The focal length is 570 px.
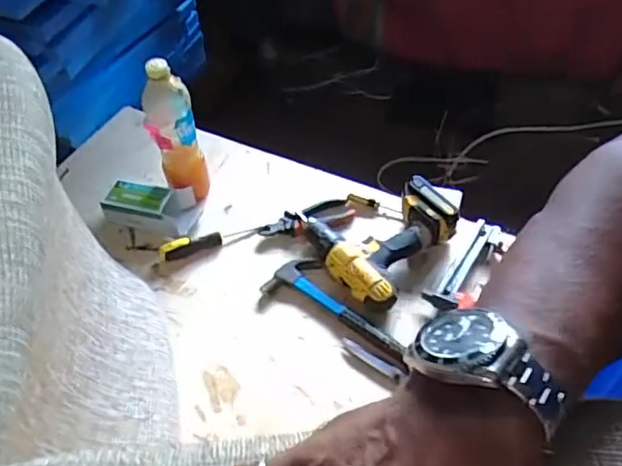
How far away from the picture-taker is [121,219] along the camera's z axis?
1.00 meters

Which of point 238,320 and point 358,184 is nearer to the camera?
point 238,320

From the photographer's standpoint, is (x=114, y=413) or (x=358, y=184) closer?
(x=114, y=413)

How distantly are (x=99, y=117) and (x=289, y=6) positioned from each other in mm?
718

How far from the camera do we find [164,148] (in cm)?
92.9

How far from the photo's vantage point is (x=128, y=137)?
115.5cm

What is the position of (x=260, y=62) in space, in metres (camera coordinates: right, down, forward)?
(-0.155, -0.527, 1.746)

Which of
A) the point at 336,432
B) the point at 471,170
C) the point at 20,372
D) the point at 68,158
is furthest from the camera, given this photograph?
the point at 471,170

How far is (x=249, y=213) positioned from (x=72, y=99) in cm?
40.3

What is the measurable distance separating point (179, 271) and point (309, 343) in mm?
254

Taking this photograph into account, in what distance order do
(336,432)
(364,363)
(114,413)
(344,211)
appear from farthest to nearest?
(344,211)
(364,363)
(114,413)
(336,432)

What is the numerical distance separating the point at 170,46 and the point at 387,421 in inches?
49.89

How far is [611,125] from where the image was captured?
69.58 inches

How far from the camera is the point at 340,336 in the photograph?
2.778 ft

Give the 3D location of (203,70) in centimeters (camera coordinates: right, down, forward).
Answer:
(-32.1, -48.5, 168.8)

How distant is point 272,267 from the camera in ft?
3.07

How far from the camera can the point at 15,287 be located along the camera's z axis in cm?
37.7

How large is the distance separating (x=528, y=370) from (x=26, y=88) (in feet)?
1.55

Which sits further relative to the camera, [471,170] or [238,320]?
[471,170]

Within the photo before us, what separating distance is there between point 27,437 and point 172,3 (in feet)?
3.48

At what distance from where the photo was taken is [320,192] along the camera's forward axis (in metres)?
1.03

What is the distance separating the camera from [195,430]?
0.78m

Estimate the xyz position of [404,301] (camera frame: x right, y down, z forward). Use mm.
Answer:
(143, 105, 871)
